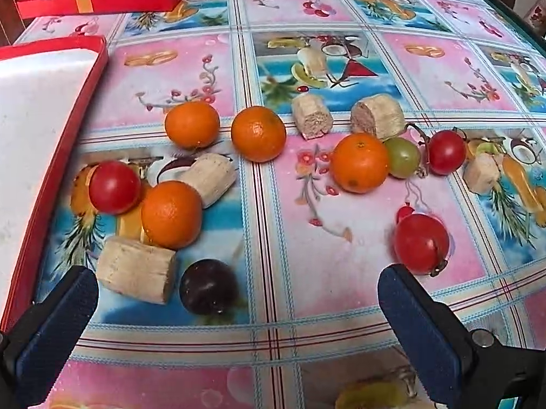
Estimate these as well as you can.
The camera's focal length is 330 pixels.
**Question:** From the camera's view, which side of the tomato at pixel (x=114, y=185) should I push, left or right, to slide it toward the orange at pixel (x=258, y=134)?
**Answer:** Left.

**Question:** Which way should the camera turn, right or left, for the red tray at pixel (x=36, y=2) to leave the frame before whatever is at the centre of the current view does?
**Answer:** Right.

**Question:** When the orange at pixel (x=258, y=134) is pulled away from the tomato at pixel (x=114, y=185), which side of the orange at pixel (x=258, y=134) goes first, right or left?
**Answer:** Right.

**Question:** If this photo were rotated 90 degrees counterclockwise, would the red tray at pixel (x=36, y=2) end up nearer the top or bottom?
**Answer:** Bottom.

